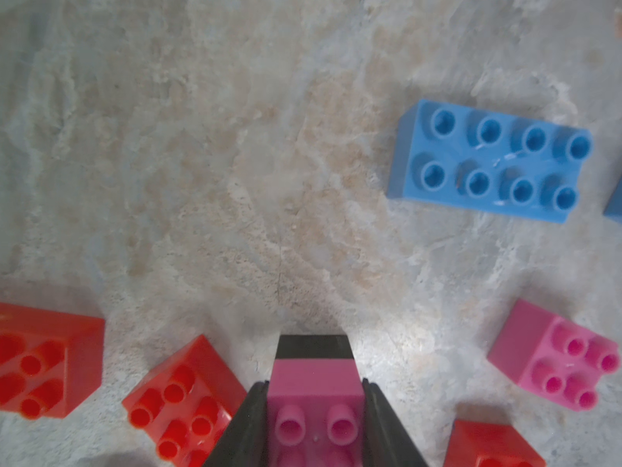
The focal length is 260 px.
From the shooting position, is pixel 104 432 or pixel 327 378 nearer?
pixel 327 378

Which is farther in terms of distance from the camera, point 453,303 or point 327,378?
point 453,303

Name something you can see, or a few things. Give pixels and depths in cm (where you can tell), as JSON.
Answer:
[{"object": "pink brick", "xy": [312, 380], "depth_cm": 7.8}, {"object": "black brick", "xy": [312, 347]}]

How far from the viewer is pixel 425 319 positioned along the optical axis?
11.1 centimetres

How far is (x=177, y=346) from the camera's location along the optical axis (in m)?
0.110

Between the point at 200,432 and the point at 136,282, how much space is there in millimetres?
60

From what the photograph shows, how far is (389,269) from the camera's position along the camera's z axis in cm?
10.7

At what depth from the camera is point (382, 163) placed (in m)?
0.101

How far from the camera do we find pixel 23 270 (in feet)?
0.340

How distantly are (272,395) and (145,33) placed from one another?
0.118 metres

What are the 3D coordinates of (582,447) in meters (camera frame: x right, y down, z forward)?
(0.133, 0.097, 0.120)

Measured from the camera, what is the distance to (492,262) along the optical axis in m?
0.107

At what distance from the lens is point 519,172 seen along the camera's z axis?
0.093 m

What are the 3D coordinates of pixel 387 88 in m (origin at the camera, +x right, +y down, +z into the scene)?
(0.028, -0.049, 0.097)

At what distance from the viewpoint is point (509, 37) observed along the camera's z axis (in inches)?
3.74

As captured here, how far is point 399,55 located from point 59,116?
0.404ft

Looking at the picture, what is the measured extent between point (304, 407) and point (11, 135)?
134mm
